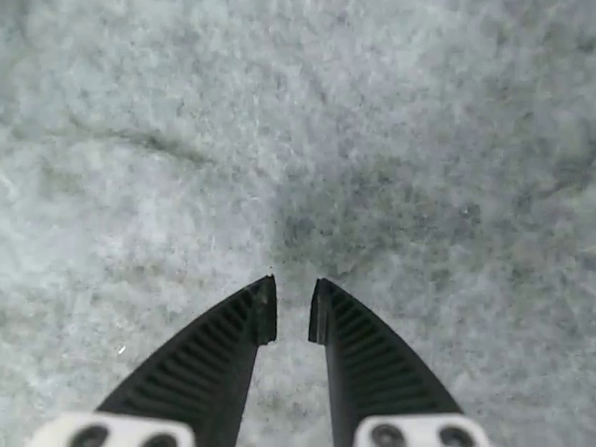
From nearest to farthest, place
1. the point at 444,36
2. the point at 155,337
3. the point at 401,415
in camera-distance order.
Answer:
the point at 401,415, the point at 444,36, the point at 155,337

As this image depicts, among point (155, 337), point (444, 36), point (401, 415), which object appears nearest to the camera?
point (401, 415)

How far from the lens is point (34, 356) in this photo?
0.141 metres

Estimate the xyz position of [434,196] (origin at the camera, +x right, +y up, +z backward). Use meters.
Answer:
(0.037, 0.008, -0.123)

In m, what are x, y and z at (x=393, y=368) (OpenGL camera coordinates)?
(0.019, -0.031, -0.091)

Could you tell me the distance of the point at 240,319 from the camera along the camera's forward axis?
107 mm

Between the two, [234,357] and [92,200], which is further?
[92,200]

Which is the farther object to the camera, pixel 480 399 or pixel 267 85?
pixel 480 399

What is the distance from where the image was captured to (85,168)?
12.2 centimetres

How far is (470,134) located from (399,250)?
0.126ft

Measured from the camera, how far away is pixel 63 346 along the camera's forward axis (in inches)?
5.51

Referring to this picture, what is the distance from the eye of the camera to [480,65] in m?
0.113

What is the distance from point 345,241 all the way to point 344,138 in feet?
0.101

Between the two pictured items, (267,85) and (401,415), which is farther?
(267,85)

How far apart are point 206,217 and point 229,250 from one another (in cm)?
1.2

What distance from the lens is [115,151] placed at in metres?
0.121

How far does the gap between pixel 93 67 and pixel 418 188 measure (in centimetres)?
9.7

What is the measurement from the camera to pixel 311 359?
13.7 cm

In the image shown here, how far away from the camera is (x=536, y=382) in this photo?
137 mm

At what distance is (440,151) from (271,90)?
1.98 inches

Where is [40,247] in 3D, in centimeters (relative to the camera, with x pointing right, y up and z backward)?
(-8.2, -0.7, -13.0)

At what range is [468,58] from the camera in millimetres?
113

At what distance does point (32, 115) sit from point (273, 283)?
8.3 cm
